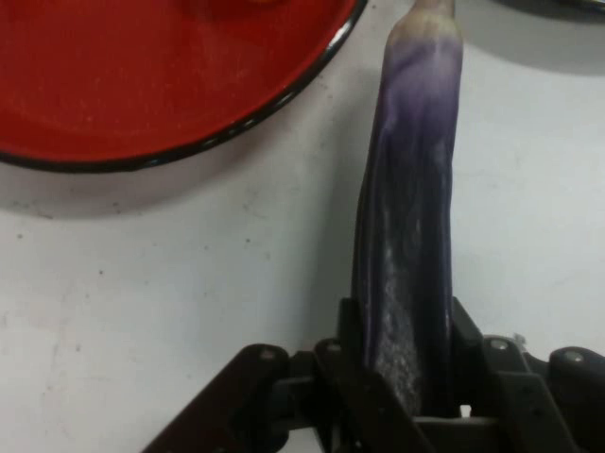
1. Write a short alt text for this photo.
Robot gripper with a long purple eggplant
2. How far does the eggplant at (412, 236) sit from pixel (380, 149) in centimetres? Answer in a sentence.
I get 3.0 centimetres.
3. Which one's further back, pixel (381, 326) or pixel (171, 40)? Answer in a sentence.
That would be pixel (171, 40).
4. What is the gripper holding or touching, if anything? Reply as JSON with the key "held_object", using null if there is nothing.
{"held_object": "eggplant"}
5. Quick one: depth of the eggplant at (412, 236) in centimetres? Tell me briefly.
Roughly 16.6 centimetres from the viewpoint.
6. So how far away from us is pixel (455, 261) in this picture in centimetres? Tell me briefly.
Maybe 24.2 centimetres.
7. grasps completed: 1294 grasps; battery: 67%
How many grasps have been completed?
1294 grasps
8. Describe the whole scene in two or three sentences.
A black gripper reaches in from the bottom of the view around a long, dark purple eggplant with a paler stem end. The surface beneath is white with small dark specks, and a red dish with a black rim sits at the upper left. Part of another dark-edged object shows at the top right corner.
